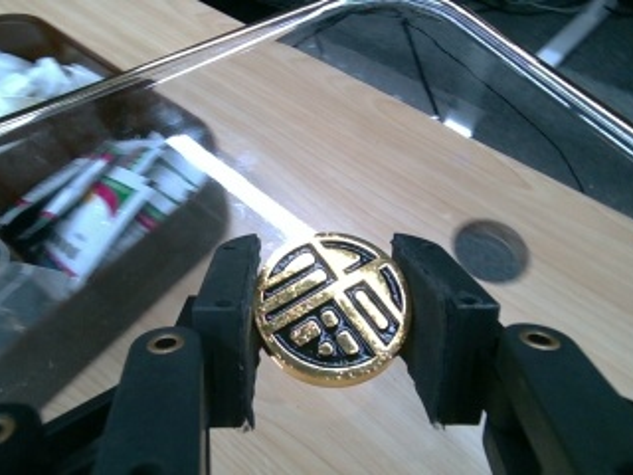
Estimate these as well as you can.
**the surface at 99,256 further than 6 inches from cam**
Yes.

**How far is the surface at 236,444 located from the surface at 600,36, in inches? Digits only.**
72.2

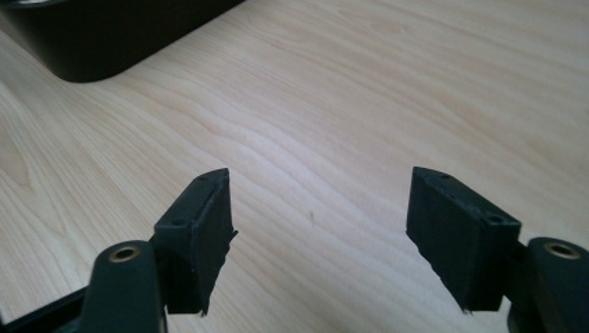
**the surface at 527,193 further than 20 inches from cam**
No.

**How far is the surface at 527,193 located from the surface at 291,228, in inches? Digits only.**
5.8

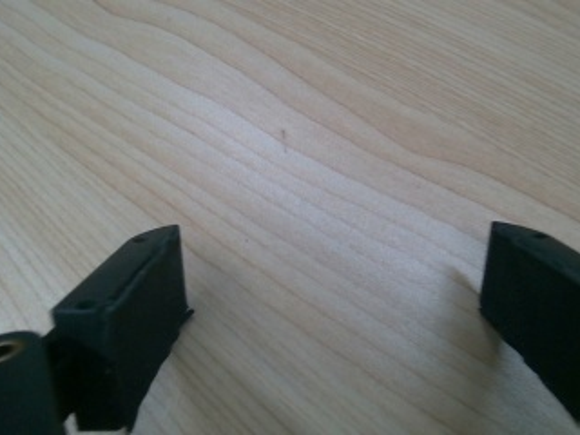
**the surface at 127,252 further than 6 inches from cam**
No.

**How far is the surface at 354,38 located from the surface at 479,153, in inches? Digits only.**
2.6

